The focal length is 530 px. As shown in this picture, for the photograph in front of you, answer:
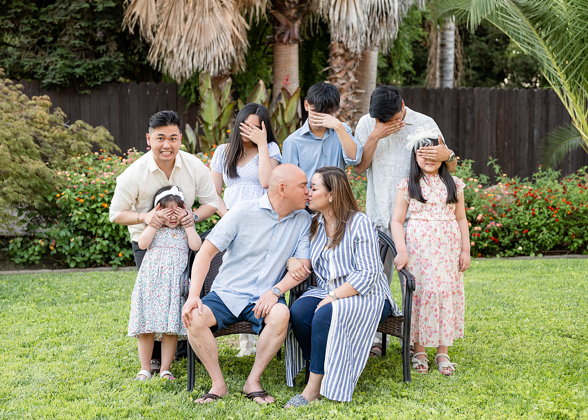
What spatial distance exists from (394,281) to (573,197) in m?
2.99

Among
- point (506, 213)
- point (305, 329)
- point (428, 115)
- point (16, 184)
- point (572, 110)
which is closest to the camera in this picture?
point (305, 329)

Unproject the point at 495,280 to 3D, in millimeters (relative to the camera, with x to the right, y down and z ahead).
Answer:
(2298, 803, 6062)

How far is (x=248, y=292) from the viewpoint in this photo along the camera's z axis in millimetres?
3320

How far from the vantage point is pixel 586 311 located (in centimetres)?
488

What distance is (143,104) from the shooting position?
10.8 metres

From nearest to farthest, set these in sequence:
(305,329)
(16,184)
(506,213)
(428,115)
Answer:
1. (305,329)
2. (16,184)
3. (506,213)
4. (428,115)

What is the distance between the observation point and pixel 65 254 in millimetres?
6840

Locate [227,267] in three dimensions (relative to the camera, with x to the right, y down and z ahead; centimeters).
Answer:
(-42, 37, 340)

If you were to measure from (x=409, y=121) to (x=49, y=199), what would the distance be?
465 centimetres

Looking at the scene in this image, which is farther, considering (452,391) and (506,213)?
(506,213)

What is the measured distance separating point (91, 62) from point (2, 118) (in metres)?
4.32

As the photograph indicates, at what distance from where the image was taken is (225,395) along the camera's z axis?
10.4 feet

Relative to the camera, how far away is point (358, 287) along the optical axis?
3.15 m

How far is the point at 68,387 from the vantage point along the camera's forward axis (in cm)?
330

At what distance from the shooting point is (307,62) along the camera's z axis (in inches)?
448

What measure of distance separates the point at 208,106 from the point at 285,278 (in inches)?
235

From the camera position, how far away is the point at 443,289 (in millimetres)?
3576

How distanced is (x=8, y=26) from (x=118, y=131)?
9.91ft

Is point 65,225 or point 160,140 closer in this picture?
point 160,140

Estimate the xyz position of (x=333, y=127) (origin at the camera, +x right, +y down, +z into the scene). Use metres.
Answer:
(0.26, -0.54, 3.50)

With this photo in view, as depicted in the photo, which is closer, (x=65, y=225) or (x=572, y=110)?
(x=65, y=225)

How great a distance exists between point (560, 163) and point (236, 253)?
10.2 metres
